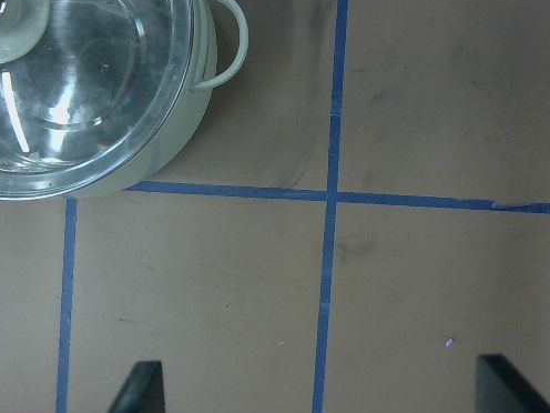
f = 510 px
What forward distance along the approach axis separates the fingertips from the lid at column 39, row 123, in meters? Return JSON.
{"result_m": 0.230}
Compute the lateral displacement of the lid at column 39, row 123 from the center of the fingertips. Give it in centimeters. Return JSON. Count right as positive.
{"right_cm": -19.0}
